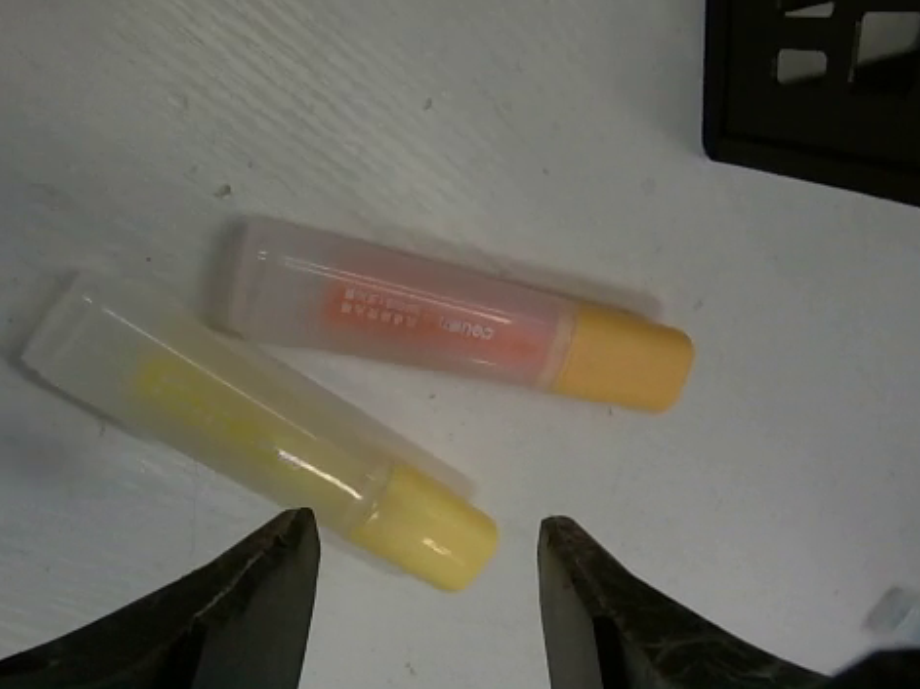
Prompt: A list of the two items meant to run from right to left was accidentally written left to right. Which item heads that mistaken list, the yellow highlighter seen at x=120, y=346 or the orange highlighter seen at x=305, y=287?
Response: the yellow highlighter

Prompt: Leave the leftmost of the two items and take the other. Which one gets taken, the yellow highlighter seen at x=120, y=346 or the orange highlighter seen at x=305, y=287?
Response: the orange highlighter

